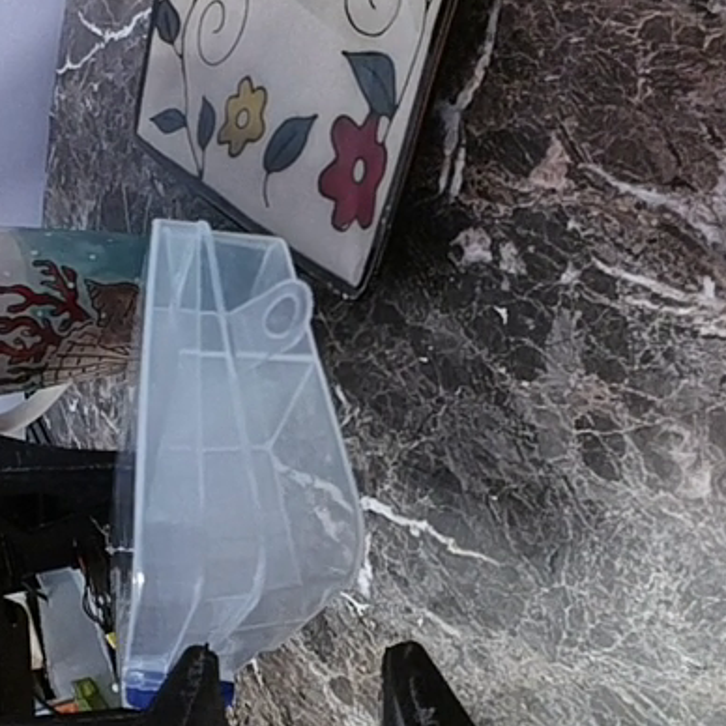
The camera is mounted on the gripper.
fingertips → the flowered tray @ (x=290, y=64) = 213 millimeters
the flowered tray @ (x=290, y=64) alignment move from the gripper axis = left 5 millimeters, up 85 millimeters
